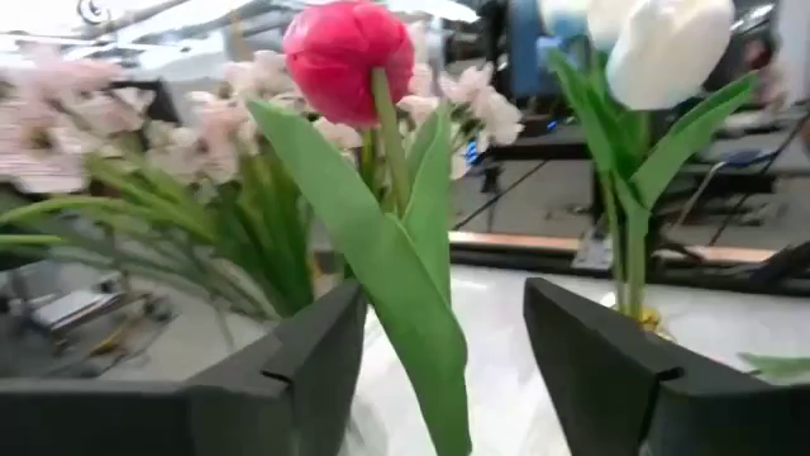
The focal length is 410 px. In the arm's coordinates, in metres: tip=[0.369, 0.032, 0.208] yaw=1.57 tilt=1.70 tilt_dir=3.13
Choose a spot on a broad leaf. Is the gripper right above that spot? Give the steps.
Broad leaf: at (425, 219)
Where the gripper would land: (446, 303)
Error right in the image ≈ -0.004 m
Error up in the image ≈ 0.000 m
Image right, in the arm's axes = (cos(yaw), sin(yaw)) = (cos(1.57), sin(1.57)) = (0.001, 1.000)
Image up, in the arm's axes = (-sin(yaw), cos(yaw)) = (-1.000, 0.001)
Move = error right * image right + error up * image up = -0.004 * (0.001, 1.000) + 0.000 * (-1.000, 0.001) = (0.000, -0.004) m
Target = tip + move = (0.369, 0.032) + (0.000, -0.004) = (0.369, 0.028) m
Length of the move = sqrt(0.000^2 + (-0.004)^2) = 0.004 m
Lined up (within 0.02 m)? 0.004 < 0.02, so yes
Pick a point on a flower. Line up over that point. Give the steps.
Flower: at (347, 38)
Where the gripper would land: (446, 303)
Error right in the image ≈ -0.021 m
Error up in the image ≈ 0.013 m
Image right, in the arm's axes = (cos(yaw), sin(yaw)) = (cos(1.57), sin(1.57)) = (0.001, 1.000)
Image up, in the arm's axes = (-sin(yaw), cos(yaw)) = (-1.000, 0.001)
Move = error right * image right + error up * image up = -0.021 * (0.001, 1.000) + 0.013 * (-1.000, 0.001) = (-0.013, -0.021) m
Target = tip + move = (0.369, 0.032) + (-0.013, -0.021) = (0.356, 0.011) m
Length of the move = sqrt((-0.013)^2 + (-0.021)^2) = 0.025 m
Lined up to begin with (within 0.02 m)? 0.025 >= 0.02, so no
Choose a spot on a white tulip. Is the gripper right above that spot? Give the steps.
White tulip: at (676, 31)
Where the gripper would land: (446, 303)
Error right in the image ≈ 0.089 m
Error up in the image ≈ 0.049 m
Image right, in the arm's axes = (cos(yaw), sin(yaw)) = (cos(1.57), sin(1.57)) = (0.001, 1.000)
Image up, in the arm's axes = (-sin(yaw), cos(yaw)) = (-1.000, 0.001)
Move = error right * image right + error up * image up = 0.089 * (0.001, 1.000) + 0.049 * (-1.000, 0.001) = (-0.049, 0.089) m
Target = tip + move = (0.369, 0.032) + (-0.049, 0.089) = (0.320, 0.121) m
Length of the move = sqrt((-0.049)^2 + 0.089^2) = 0.102 m
Lined up (within 0.02 m)? 0.102 >= 0.02, so no
